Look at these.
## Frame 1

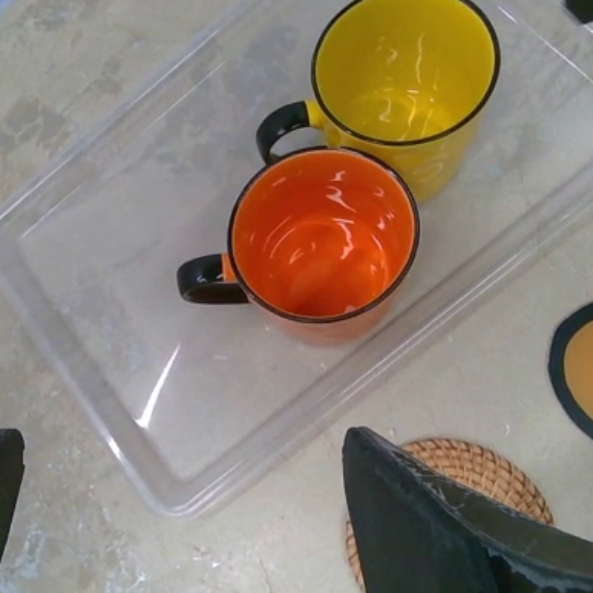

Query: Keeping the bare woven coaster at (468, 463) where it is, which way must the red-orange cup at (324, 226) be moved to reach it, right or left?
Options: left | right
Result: right
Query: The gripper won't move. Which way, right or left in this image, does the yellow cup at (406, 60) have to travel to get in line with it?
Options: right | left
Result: left
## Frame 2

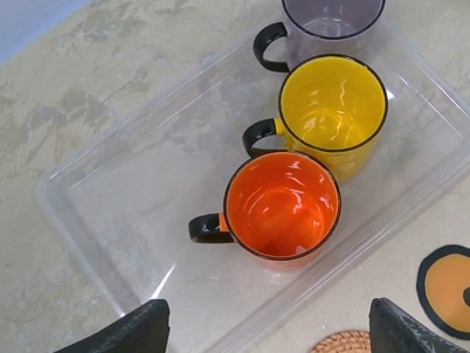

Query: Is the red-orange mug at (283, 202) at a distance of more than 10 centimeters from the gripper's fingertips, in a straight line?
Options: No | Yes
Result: Yes
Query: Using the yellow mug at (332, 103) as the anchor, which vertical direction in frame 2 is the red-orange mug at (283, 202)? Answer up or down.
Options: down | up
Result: down
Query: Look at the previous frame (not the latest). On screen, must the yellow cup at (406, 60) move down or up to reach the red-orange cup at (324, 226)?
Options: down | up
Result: down
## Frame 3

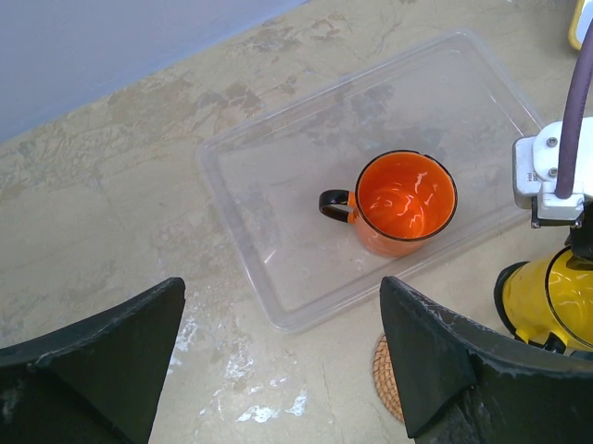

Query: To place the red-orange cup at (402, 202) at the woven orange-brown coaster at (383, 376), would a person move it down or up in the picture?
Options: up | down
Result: down
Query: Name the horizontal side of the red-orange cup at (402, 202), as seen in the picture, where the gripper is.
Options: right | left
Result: left
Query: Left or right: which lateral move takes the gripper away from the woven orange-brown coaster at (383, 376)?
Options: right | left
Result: left
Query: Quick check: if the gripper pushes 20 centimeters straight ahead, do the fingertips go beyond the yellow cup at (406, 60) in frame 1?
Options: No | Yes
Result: No
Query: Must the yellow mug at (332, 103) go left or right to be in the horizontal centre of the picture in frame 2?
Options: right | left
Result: left
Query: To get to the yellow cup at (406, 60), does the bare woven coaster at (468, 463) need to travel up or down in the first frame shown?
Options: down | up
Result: up
